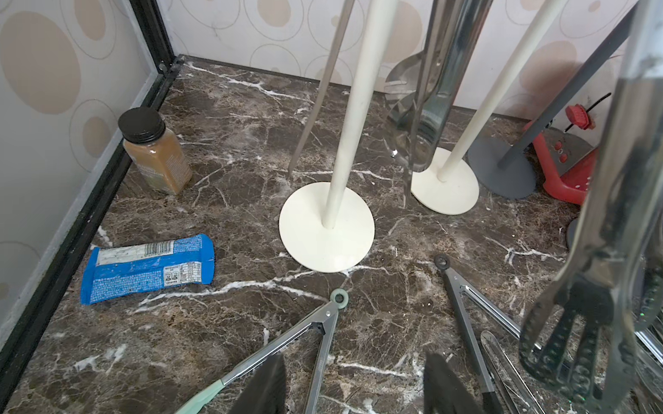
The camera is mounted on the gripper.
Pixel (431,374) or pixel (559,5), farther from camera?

Between pixel (431,374) and pixel (559,5), the object deeper in the scene is pixel (559,5).

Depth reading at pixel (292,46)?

The distance between the lens and pixel (292,46) is 57.3 cm.

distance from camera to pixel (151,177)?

The distance between the lens and pixel (151,177) is 38.4 cm.

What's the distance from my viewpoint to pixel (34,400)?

In camera coordinates, pixel (34,400) has a depth of 28.9 cm.

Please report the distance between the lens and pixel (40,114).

From the viewpoint of this photo, pixel (40,114) is 37.5 cm away.

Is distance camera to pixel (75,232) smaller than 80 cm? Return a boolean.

True

